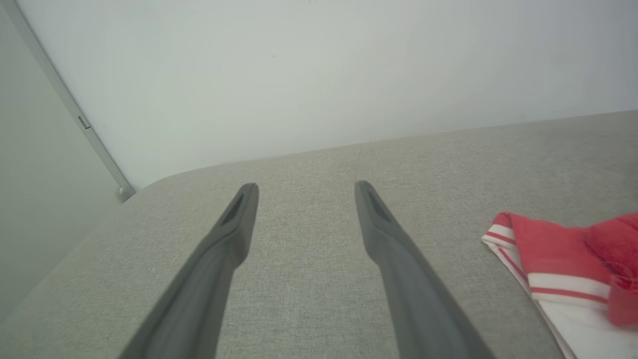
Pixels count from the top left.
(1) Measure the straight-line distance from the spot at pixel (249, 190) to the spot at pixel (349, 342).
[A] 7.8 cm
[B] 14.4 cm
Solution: [B] 14.4 cm
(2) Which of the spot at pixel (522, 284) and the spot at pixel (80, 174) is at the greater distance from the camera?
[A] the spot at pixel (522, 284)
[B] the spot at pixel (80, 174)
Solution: [B] the spot at pixel (80, 174)
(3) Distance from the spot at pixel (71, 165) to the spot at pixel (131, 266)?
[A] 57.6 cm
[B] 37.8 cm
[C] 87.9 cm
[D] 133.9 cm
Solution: [A] 57.6 cm
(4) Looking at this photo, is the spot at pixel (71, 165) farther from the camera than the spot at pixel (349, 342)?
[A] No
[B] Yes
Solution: [B] Yes
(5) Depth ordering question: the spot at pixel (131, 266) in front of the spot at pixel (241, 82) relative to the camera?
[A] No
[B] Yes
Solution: [B] Yes
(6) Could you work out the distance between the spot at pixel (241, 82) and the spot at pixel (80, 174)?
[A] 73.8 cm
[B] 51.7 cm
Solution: [B] 51.7 cm
